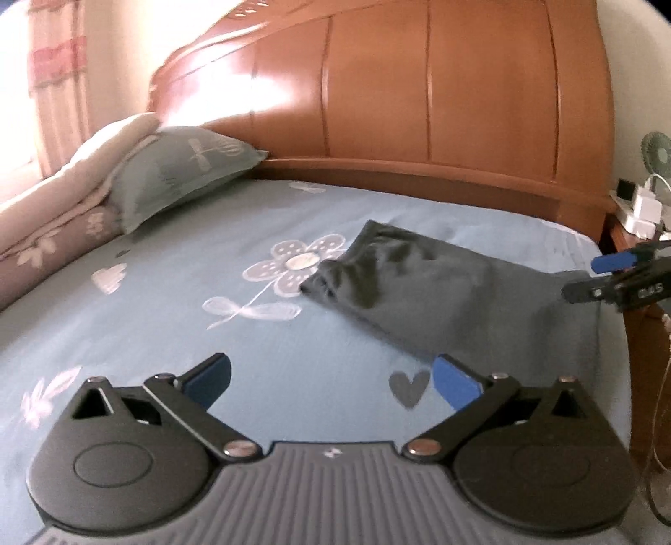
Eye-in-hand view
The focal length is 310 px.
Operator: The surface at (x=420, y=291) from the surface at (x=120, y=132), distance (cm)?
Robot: 84.3
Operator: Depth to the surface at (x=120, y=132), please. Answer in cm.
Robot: 62.8
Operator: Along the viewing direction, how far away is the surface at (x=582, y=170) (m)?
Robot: 0.390
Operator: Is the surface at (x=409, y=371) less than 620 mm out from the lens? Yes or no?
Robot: yes
